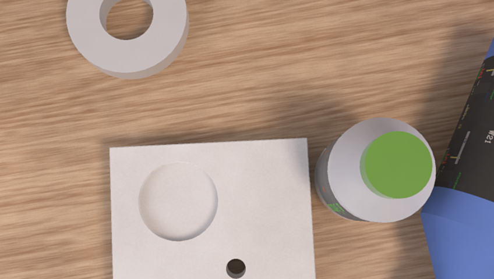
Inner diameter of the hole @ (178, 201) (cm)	4.5
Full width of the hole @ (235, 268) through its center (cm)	1.1
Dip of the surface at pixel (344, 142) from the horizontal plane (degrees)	58
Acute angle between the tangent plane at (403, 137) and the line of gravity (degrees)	90
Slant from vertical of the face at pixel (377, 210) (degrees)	32
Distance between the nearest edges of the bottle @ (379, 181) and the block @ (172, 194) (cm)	0.5
